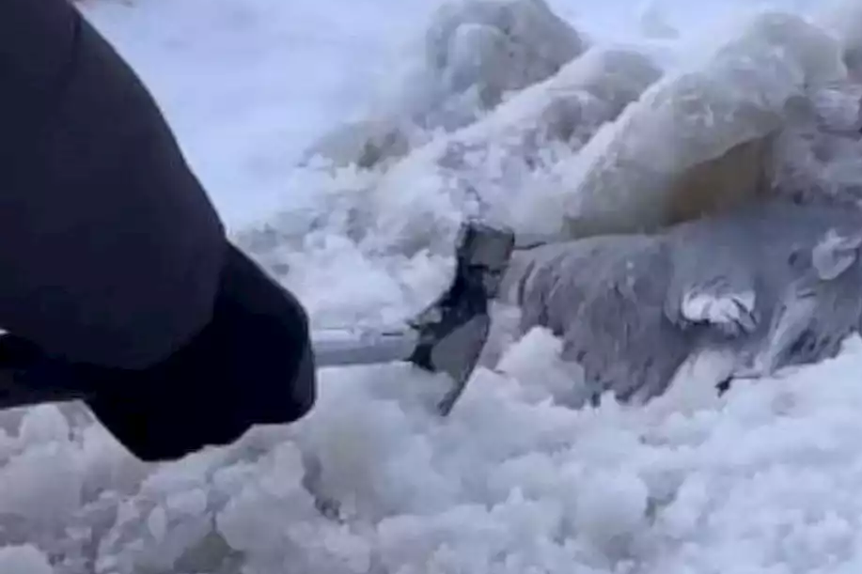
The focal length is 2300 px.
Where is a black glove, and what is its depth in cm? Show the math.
Pixel: (214, 372)
Edge pixels: (113, 435), (305, 317)
Size in the image = √((305 − 113)² + (435 − 317)²) = 225 px
Real size ≈ 12.3 cm
Distance = focal length × real size / size in the image = 2300 × 12.3 / 225 = 125.7 cm
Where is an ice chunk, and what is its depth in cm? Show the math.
Pixel: (697, 120)
Edge pixels: (570, 220), (822, 32)
Size in the image = √((822 − 570)² + (220 − 32)²) = 314 px
Real size ≈ 22.2 cm
Distance = focal length × real size / size in the image = 2300 × 22.2 / 314 = 162.6 cm
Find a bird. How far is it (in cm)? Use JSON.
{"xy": [811, 276], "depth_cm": 150.1}
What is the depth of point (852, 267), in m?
1.491
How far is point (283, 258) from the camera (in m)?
1.639
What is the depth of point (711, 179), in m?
1.638
